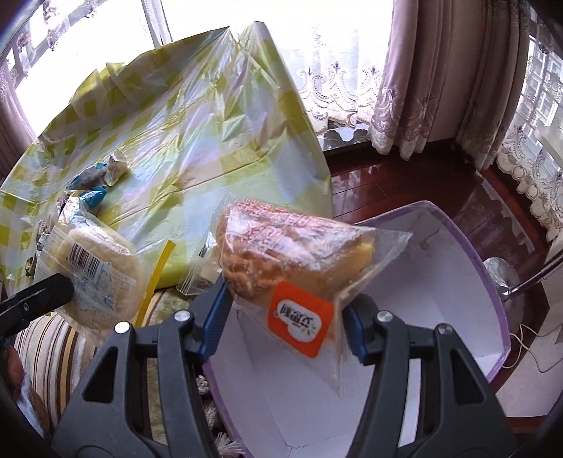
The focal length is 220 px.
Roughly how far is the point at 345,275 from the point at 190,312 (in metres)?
0.064

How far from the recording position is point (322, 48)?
0.700 meters

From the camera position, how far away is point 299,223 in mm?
97

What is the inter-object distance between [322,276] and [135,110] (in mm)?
708

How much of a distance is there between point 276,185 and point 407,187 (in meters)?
1.080

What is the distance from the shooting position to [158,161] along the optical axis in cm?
29.7

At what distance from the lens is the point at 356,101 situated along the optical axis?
3.164 feet

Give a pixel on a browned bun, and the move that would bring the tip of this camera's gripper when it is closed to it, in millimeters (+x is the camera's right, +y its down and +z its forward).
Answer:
(282, 257), offset (-2, -21, -43)

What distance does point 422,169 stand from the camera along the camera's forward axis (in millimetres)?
1116

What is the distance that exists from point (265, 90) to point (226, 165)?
11.2 cm

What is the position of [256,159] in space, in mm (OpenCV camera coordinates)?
(-35, -74, 259)

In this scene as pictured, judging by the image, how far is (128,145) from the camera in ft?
1.180

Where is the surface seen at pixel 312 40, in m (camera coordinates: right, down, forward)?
(0.111, -0.715, 0.642)

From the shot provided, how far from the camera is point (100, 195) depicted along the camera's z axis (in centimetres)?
24.8

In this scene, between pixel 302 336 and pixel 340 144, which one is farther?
pixel 340 144

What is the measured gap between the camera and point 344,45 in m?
0.715

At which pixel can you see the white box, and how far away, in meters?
[439,282], 0.252 meters

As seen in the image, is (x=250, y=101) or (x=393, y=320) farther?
(x=250, y=101)

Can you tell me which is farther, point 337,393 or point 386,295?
point 386,295
